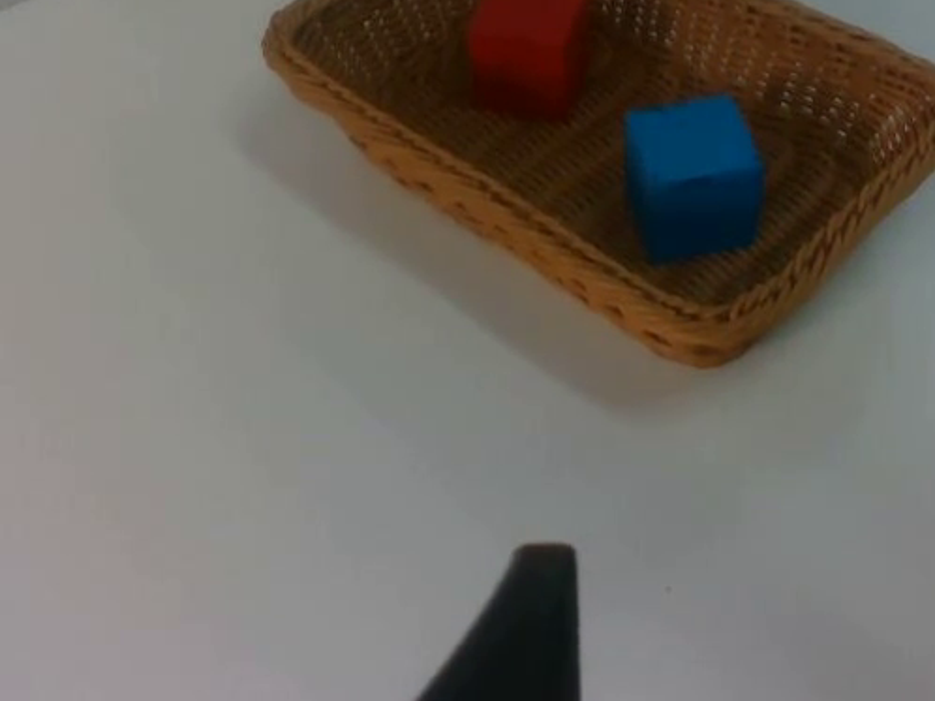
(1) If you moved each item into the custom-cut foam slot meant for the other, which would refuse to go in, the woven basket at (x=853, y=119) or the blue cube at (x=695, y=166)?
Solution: the woven basket
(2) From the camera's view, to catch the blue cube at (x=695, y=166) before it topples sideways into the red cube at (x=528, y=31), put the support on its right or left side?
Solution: left
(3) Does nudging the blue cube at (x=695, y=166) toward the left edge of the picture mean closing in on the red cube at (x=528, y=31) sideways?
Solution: yes
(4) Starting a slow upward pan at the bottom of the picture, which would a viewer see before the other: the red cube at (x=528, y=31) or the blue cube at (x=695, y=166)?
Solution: the blue cube
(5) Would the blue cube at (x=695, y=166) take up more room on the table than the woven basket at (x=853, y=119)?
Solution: no
